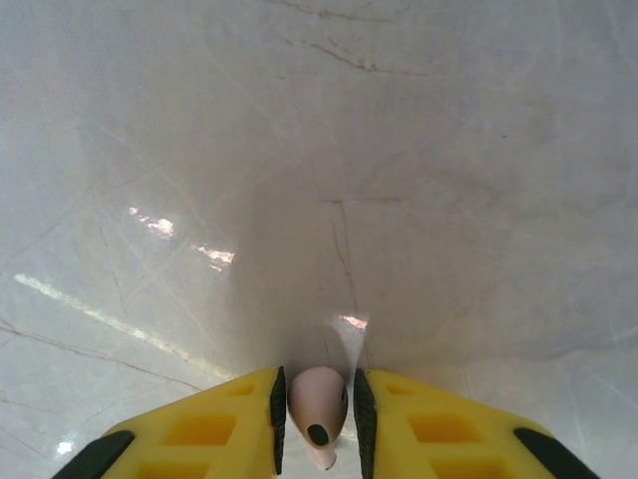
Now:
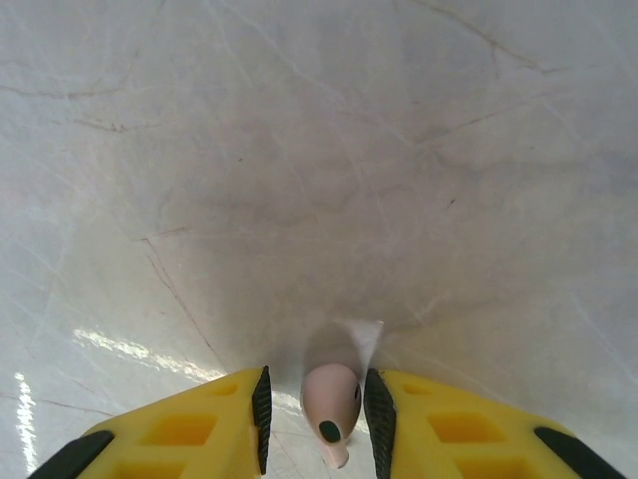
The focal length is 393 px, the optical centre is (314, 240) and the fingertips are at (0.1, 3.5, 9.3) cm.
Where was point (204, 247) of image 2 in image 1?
[410, 225]
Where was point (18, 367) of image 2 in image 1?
[100, 319]
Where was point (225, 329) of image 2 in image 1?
[390, 318]
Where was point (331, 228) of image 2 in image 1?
[571, 231]
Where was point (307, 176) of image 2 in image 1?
[572, 171]
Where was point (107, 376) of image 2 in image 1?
[213, 347]
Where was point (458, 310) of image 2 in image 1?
out of view
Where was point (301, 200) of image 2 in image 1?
[552, 195]
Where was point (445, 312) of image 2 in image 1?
out of view
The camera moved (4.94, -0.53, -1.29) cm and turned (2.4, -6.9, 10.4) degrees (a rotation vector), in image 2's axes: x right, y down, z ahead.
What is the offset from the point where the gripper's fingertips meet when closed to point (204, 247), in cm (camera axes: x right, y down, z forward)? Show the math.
Match in image 1: (410, 225)
Lens distortion: small
With the camera's turn undone = (410, 225) rotated by (-2.4, 6.9, -10.4) degrees = (458, 219)
Disparity in x = 458 - 204 = 254 px
Pixels from centre = 458 - 314 = 144 px
Depth = (focal length × move right - pixels from centre × move ahead) / disparity = (393 × 4.94 - 144 × (-1.29)) / 254 = (1941.42 - (-185.76)) / 254 = 2127.18 / 254 = 8.4 cm
Right of the camera = (x - centre x) × depth / focal length = (204 - 314) × 8.4 / 393 = -2.4 cm
Down from the camera = (y - centre y) × depth / focal length = (247 - 240) × 8.4 / 393 = 0.1 cm
Offset = (right, down, depth) - fingertips = (-2.4, 0.1, 8.4) - (0.1, 3.5, 9.3) = (-2.5, -3.4, -0.9) cm
Would closing now pinch that exact spot? no
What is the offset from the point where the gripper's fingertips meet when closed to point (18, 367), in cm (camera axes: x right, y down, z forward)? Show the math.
Match in image 1: (100, 319)
Lens distortion: small
With the camera's turn undone = (100, 319) rotated by (-2.4, 6.9, -10.4) degrees = (174, 363)
Disparity in x = 174 - 18 = 156 px
Pixels from centre = 174 - 314 = -140 px
Depth = (focal length × move right - pixels from centre × move ahead) / disparity = (393 × 4.94 - (-140) × (-1.29)) / 156 = (1941.42 - 180.6) / 156 = 1760.82 / 156 = 11.3 cm
Right of the camera = (x - centre x) × depth / focal length = (18 - 314) × 11.3 / 393 = -8.5 cm
Down from the camera = (y - centre y) × depth / focal length = (367 - 240) × 11.3 / 393 = 3.7 cm
Offset = (right, down, depth) - fingertips = (-8.5, 3.7, 11.3) - (0.1, 3.5, 9.3) = (-8.6, 0.2, 2.0) cm
Would closing now pinch that exact spot? no
